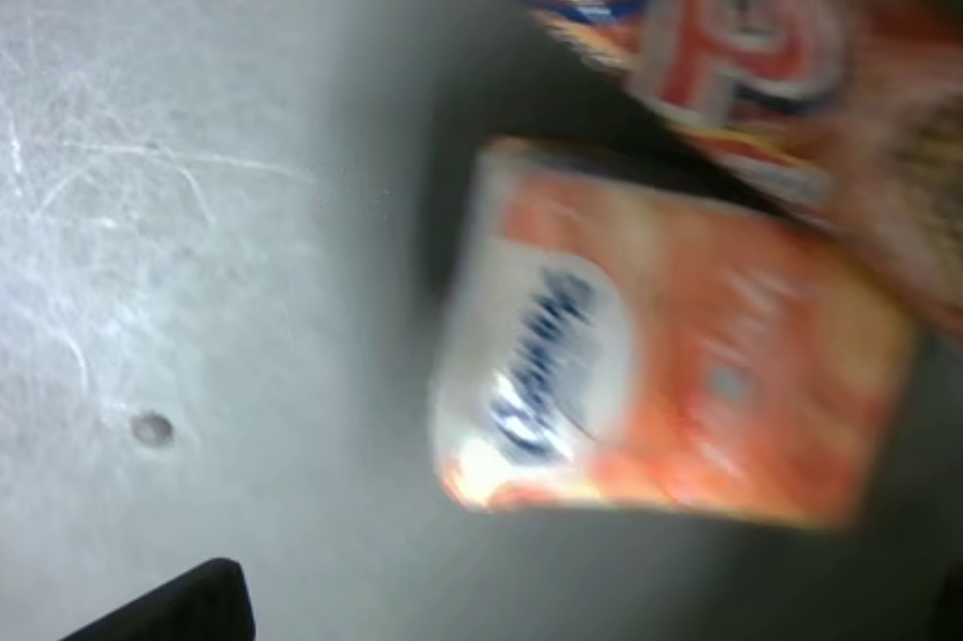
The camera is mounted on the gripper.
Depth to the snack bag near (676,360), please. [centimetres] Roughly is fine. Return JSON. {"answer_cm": 11}
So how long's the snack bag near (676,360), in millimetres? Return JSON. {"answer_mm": 77}
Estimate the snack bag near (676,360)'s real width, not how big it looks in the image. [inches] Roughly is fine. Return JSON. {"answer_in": 2}
